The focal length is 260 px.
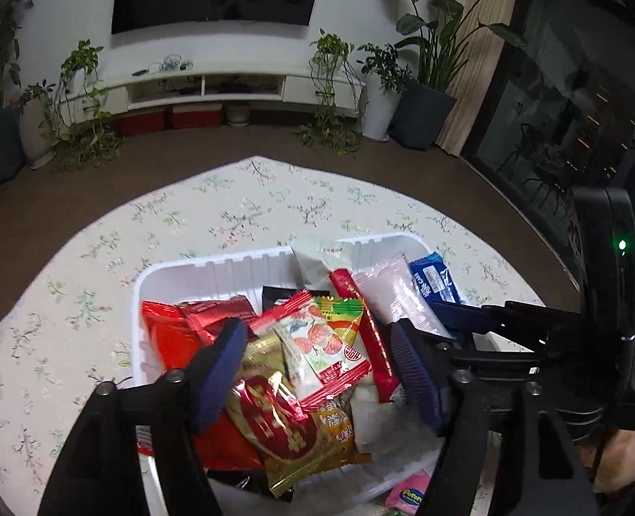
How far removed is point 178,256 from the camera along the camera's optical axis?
25.1 cm

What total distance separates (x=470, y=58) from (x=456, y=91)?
0.391 m

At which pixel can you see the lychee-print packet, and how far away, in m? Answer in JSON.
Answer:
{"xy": [323, 349], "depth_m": 0.164}

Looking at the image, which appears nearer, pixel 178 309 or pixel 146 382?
pixel 146 382

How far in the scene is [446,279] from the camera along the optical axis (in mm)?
251

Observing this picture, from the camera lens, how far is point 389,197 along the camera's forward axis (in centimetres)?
42.2

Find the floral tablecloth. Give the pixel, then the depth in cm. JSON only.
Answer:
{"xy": [250, 203], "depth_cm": 33.1}

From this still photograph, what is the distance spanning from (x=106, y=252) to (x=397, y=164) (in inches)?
73.46

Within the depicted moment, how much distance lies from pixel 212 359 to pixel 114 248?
25.6 cm

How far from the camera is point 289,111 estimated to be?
1910 mm

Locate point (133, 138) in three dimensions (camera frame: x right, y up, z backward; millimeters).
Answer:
(-1314, 848, -1410)

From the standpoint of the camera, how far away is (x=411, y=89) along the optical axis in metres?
1.709

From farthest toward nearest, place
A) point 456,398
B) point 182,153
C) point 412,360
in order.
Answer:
point 182,153 → point 412,360 → point 456,398

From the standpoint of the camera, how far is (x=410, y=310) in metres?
0.184

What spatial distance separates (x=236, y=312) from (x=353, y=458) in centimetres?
13.5

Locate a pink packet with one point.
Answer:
(406, 495)

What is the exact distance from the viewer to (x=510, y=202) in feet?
6.638

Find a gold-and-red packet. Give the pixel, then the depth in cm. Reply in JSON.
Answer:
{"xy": [280, 413], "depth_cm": 13.1}

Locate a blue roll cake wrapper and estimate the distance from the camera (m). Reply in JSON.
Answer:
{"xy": [434, 276], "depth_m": 0.252}

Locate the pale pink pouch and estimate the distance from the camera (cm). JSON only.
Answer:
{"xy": [391, 297], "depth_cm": 19.2}

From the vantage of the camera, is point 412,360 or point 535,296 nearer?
point 412,360

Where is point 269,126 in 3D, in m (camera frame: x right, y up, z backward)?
(-0.358, 0.987, -1.792)

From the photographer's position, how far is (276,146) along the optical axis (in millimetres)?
1568
